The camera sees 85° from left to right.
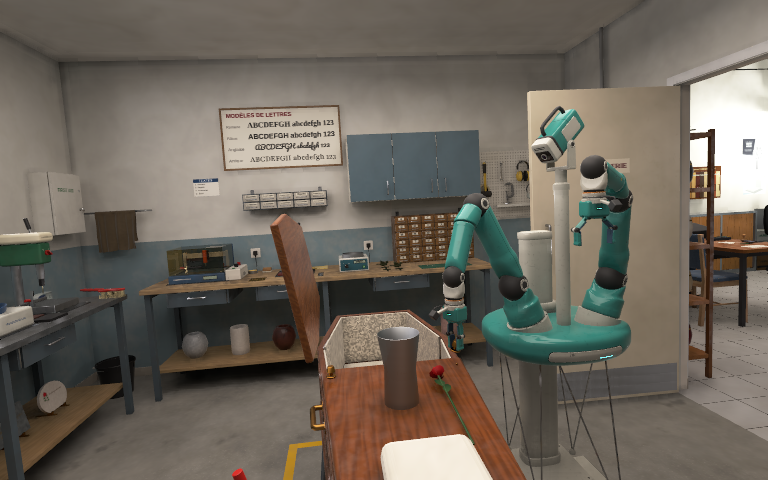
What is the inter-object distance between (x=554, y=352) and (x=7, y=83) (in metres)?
3.767

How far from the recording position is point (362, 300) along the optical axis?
3.914 metres

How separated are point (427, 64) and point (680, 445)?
3.333 metres

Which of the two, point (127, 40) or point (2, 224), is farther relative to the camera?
point (127, 40)

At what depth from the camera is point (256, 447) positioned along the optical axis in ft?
8.200

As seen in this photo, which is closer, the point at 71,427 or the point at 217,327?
the point at 71,427

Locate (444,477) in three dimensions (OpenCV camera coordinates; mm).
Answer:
(111, 436, 774)

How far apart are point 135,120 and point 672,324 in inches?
172.54

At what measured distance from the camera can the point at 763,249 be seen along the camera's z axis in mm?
4039

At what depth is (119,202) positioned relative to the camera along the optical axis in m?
3.594

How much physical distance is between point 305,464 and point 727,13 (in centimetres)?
341.9

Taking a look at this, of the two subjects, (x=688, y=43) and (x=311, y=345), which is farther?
(x=688, y=43)

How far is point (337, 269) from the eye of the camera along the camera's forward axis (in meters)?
3.577

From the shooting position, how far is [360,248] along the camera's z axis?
387.3cm

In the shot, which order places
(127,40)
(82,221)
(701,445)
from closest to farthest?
(701,445), (127,40), (82,221)

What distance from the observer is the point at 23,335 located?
2.044 meters

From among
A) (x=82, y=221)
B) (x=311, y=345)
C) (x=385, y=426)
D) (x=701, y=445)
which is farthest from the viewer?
(x=82, y=221)

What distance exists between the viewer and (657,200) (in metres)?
2.729

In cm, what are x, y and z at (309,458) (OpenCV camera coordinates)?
(-41.7, 122.4, 236.0)

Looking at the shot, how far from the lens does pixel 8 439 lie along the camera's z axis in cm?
192.1

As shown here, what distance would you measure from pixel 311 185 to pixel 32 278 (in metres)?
2.146

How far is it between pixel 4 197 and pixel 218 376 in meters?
1.994

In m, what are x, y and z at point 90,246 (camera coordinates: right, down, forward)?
(-2.503, 0.055, 3.594)
